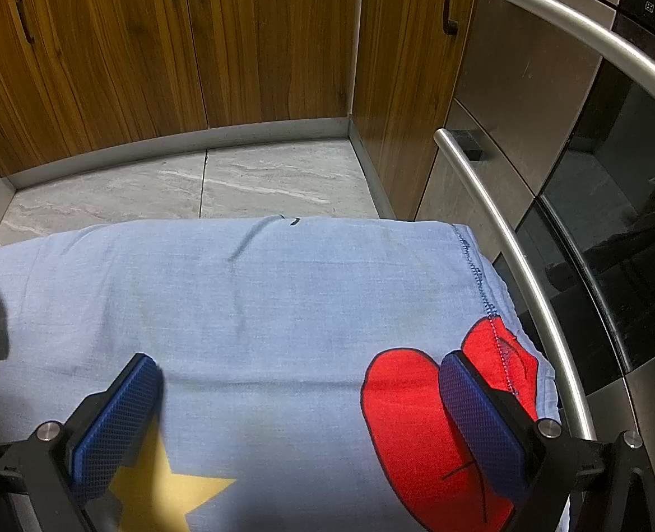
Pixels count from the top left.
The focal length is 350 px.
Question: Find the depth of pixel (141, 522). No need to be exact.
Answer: 3 inches

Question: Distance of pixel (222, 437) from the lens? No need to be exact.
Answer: 4 inches

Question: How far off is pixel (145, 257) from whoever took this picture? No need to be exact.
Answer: 5 inches

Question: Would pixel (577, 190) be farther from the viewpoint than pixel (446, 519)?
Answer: yes

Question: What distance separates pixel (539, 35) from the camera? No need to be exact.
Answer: 9 inches

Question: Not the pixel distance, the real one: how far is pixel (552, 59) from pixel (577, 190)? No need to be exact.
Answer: 5 inches

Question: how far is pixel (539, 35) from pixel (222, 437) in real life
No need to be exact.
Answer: 15 inches

